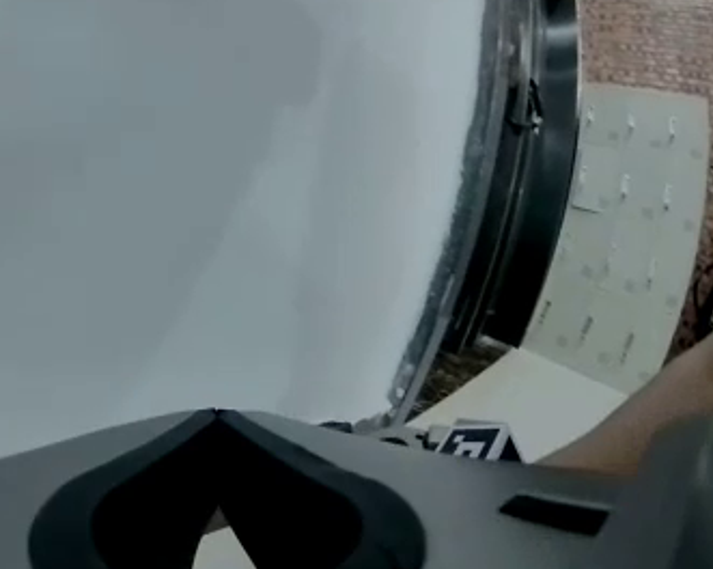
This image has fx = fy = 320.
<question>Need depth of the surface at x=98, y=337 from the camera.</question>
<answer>It's roughly 0.169 metres from the lens.</answer>
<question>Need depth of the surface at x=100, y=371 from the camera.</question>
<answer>It's roughly 0.177 metres from the lens.</answer>
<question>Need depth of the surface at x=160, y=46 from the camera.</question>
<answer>It's roughly 0.138 metres from the lens.</answer>
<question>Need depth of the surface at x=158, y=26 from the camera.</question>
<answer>It's roughly 0.132 metres from the lens.</answer>
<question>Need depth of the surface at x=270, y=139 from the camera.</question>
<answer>It's roughly 0.229 metres from the lens.</answer>
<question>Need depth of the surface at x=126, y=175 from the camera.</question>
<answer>It's roughly 0.151 metres from the lens.</answer>
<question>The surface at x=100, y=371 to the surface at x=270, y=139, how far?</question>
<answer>Close to 0.218 metres.</answer>
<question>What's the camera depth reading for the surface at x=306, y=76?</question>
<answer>Its depth is about 0.236 metres.</answer>
